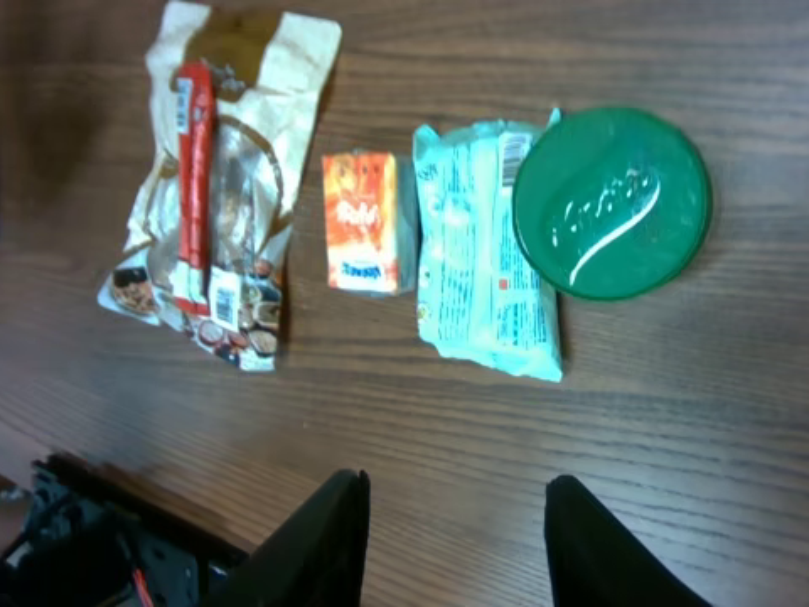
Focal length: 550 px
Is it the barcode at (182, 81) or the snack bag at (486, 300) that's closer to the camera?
the snack bag

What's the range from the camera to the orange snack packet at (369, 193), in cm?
29.5 cm

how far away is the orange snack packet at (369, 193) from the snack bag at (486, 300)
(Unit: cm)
8.8 cm

